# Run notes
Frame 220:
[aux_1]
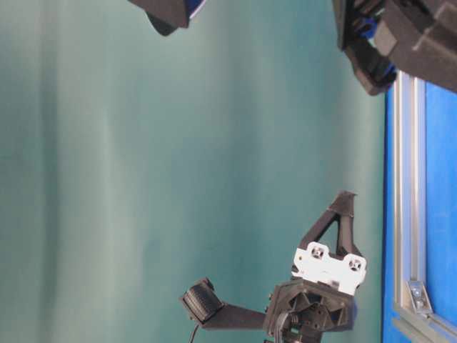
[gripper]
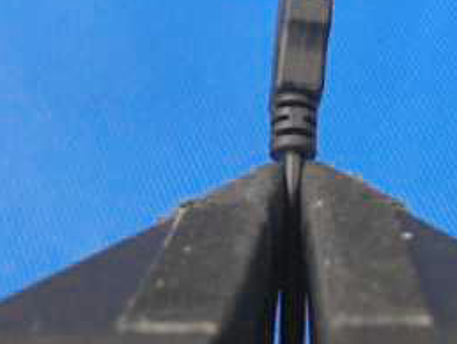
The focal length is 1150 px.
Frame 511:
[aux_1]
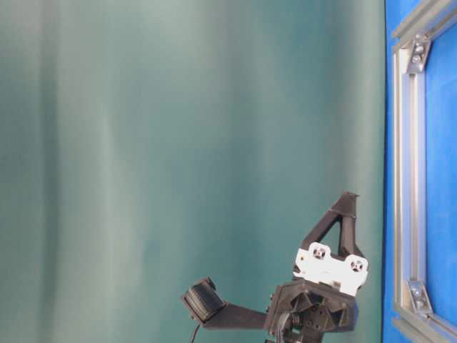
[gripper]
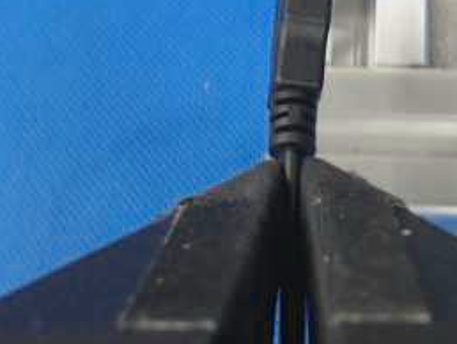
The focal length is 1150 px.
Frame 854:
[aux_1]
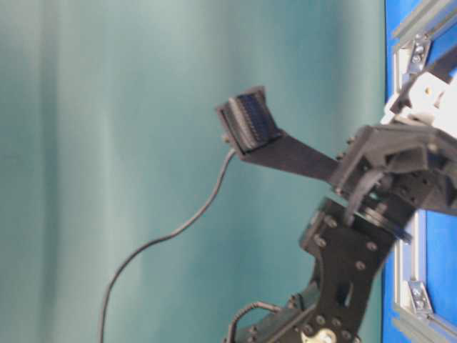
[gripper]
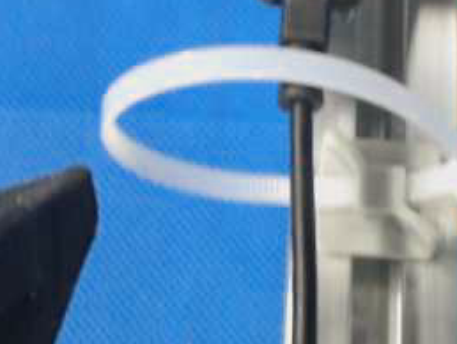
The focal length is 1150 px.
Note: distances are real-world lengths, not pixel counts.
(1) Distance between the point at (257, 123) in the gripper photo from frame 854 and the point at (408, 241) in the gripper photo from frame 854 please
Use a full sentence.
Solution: The distance separating the point at (257, 123) in the gripper photo from frame 854 and the point at (408, 241) in the gripper photo from frame 854 is roughly 54 mm.
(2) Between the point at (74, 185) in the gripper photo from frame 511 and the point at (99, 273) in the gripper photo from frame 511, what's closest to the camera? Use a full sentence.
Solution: Of the point at (74, 185) in the gripper photo from frame 511 and the point at (99, 273) in the gripper photo from frame 511, the one in front from the camera's view is the point at (99, 273) in the gripper photo from frame 511.
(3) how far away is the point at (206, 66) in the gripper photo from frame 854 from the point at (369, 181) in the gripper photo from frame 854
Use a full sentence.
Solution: The direct distance between the point at (369, 181) in the gripper photo from frame 854 and the point at (206, 66) in the gripper photo from frame 854 works out to 49 mm.
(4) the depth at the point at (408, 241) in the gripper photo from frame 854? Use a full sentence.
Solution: The depth of the point at (408, 241) in the gripper photo from frame 854 is 181 mm.
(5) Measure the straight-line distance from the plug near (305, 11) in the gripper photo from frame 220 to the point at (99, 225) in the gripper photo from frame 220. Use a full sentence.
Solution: The distance of the plug near (305, 11) in the gripper photo from frame 220 from the point at (99, 225) in the gripper photo from frame 220 is about 106 mm.
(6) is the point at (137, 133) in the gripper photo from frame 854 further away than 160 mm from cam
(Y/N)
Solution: Y
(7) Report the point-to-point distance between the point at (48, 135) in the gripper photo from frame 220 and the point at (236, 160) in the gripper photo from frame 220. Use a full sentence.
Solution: The direct distance between the point at (48, 135) in the gripper photo from frame 220 and the point at (236, 160) in the gripper photo from frame 220 works out to 44 mm.
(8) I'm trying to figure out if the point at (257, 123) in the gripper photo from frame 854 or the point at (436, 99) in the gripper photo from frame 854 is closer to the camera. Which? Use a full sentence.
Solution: Between the point at (257, 123) in the gripper photo from frame 854 and the point at (436, 99) in the gripper photo from frame 854, the one more in the foreground is the point at (436, 99) in the gripper photo from frame 854.
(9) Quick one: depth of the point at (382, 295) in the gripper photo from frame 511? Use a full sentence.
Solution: Looking through the camera, the point at (382, 295) in the gripper photo from frame 511 is about 90 mm away.
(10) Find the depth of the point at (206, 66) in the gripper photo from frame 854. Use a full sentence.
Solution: The point at (206, 66) in the gripper photo from frame 854 is at a depth of 144 mm.
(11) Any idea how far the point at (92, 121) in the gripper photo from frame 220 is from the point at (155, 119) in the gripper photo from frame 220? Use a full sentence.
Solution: The real-world distance between the point at (92, 121) in the gripper photo from frame 220 and the point at (155, 119) in the gripper photo from frame 220 is approximately 14 mm.
